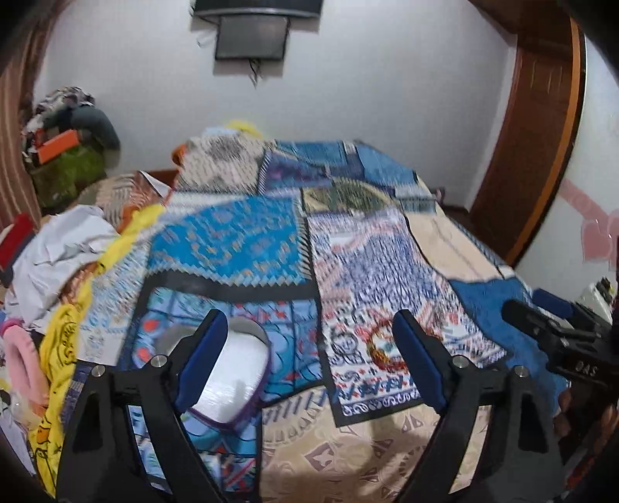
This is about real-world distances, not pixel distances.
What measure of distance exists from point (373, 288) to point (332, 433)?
147 mm

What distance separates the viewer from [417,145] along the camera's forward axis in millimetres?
1552

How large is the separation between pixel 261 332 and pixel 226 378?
0.051 metres

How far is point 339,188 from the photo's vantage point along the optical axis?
1.749ft

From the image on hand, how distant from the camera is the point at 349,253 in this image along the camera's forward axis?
31.0 cm

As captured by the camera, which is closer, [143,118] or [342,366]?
[342,366]

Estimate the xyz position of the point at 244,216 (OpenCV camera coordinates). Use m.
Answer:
(-0.107, -0.053, 0.372)

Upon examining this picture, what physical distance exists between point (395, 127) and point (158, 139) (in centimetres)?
161.1

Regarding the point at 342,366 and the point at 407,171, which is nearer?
the point at 342,366

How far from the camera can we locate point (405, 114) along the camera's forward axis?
138.2 centimetres

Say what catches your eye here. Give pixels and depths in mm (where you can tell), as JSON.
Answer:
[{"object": "purple heart-shaped tin", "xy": [236, 371], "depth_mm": 164}, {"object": "beaded bracelets", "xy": [381, 344]}]

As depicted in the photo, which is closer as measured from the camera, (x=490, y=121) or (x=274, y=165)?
(x=274, y=165)

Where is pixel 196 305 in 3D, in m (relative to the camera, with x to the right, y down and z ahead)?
(-0.121, 0.060, 0.229)

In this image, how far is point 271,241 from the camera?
323mm

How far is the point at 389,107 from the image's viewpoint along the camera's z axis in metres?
1.342

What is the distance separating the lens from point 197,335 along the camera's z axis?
0.274 ft

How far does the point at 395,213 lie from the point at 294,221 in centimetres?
16.4

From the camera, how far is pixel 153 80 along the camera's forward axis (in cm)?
93.2
